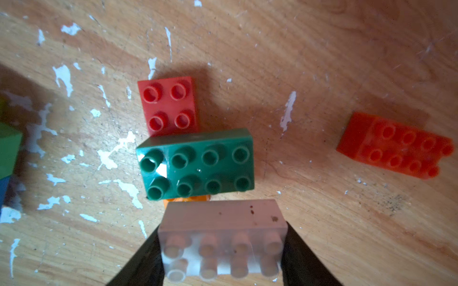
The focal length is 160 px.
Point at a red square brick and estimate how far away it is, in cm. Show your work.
Location: (168, 105)
Opposite edges: (143, 109), (195, 103)
Size in pixels = √((195 - 143)² + (109 - 103)²) = 52 px
Real size ≈ 3.2 cm
Distance from the camera = focal length · real size / size in pixels = 160 · 3.2 / 52 = 9.8 cm
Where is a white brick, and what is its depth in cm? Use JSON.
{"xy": [221, 238], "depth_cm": 7.9}
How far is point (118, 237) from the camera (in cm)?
14.9
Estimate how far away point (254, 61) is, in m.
0.113
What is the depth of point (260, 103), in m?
0.121
